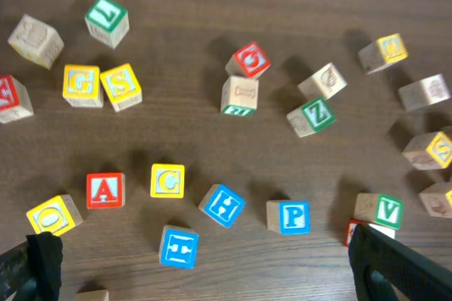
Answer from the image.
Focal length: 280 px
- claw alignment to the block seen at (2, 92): left: 17.0 centimeters / up: 1.1 centimeters
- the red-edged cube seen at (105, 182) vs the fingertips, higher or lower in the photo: higher
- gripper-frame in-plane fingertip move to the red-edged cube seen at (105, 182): left: 8.0 centimeters / down: 6.1 centimeters
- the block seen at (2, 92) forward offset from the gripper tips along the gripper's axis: 16.4 centimeters
